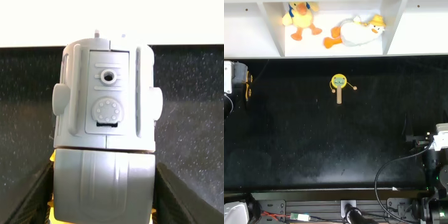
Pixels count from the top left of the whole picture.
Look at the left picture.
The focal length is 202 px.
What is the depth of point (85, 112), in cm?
8.3
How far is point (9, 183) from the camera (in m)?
0.218
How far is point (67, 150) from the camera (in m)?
0.081
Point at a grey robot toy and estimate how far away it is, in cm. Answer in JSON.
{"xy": [106, 112], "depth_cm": 8.2}
